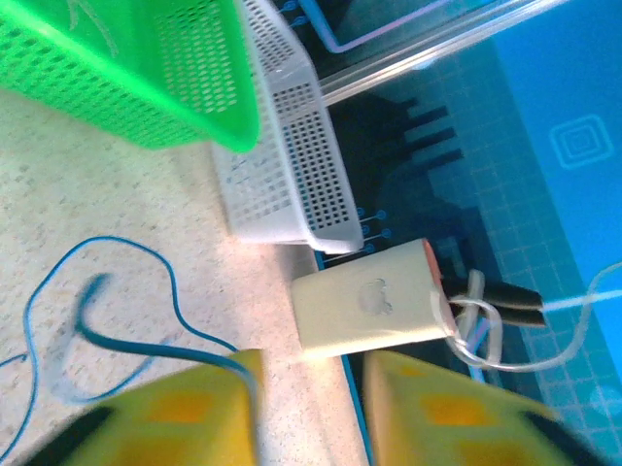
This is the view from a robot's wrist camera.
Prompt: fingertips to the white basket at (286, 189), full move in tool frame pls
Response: left 3.2 centimetres, then down 6.3 centimetres, then forward 29.4 centimetres

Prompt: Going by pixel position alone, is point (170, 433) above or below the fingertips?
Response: below

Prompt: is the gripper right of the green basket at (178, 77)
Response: yes

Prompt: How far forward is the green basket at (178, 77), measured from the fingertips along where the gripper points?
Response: 34.4 centimetres

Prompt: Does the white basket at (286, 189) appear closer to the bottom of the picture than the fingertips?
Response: no

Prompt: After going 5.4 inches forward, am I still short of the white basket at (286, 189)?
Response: yes

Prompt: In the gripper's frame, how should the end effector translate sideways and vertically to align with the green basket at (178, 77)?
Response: left 14.3 centimetres, then up 4.0 centimetres

